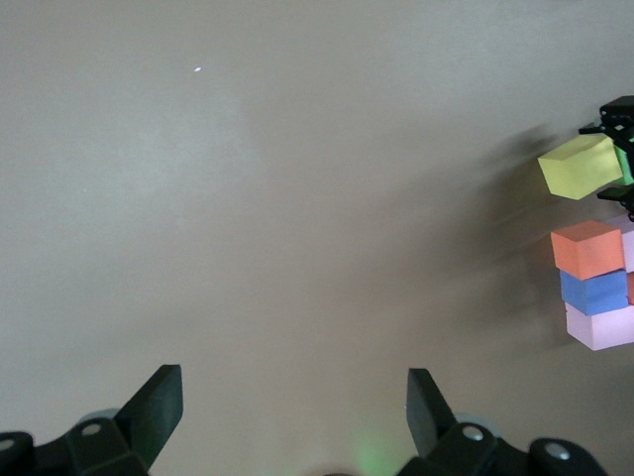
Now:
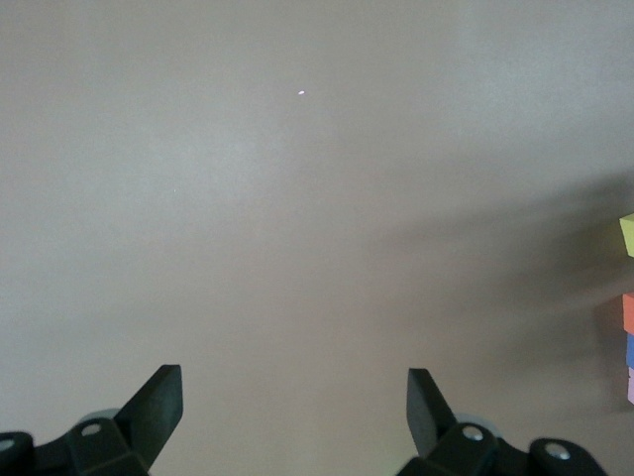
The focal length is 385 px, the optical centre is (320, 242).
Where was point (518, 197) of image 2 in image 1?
[437, 149]
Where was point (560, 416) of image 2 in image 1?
[508, 358]
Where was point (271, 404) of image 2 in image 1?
[227, 390]
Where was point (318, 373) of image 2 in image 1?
[267, 353]
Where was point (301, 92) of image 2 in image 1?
[198, 69]
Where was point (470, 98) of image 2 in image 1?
[373, 53]
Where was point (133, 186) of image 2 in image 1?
[39, 192]
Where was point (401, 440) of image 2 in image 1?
[361, 405]
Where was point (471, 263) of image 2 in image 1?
[400, 222]
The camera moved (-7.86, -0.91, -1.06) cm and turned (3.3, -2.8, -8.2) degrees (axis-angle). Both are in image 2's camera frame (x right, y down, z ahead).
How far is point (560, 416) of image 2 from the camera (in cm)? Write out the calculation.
Same point in image 1: (508, 358)
Lens distortion: small
Corrected for the turn = (508, 358) rotated by (-3.3, 2.8, 8.2) degrees = (515, 414)
Disparity in x = 515 - 560 = -45 px
Pixels from centre = 515 - 320 = 195 px
Depth = (focal length * move right - pixels from centre * move ahead) / disparity = (385 * (-7.86) - 195 * (-1.06)) / (-45) = (-3026.1 - (-206.7)) / (-45) = -2819.4 / (-45) = 62.7 cm
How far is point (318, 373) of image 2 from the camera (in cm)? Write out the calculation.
Same point in image 1: (267, 353)
Lens distortion: small
Corrected for the turn = (267, 353) rotated by (-3.3, 2.8, 8.2) degrees = (268, 369)
Disparity in x = 268 - 318 = -50 px
Pixels from centre = 268 - 320 = -52 px
Depth = (focal length * move right - pixels from centre * move ahead) / disparity = (385 * (-7.86) - (-52) * (-1.06)) / (-50) = (-3026.1 - 55.12) / (-50) = -3081.22 / (-50) = 61.6 cm
